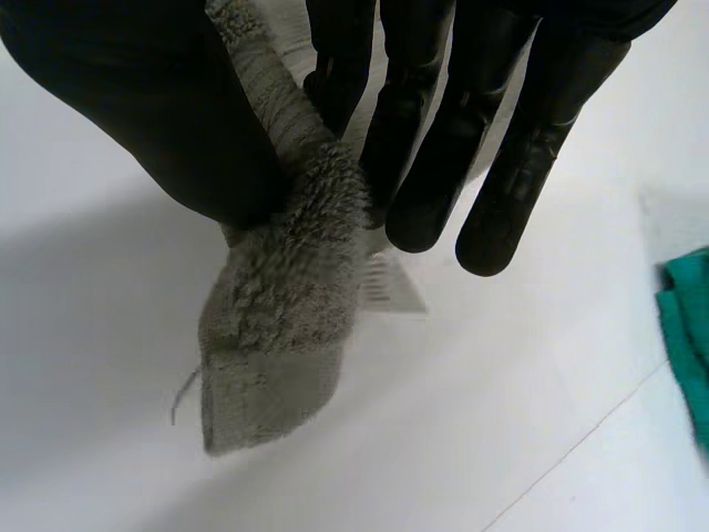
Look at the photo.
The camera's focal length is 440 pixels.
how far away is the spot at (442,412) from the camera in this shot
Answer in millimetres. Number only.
223
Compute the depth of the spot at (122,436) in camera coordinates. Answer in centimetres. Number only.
16.4
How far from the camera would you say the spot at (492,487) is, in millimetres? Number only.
229
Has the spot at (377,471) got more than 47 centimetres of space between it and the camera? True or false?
false
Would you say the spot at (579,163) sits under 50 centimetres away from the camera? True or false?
true
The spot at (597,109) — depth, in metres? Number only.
0.338
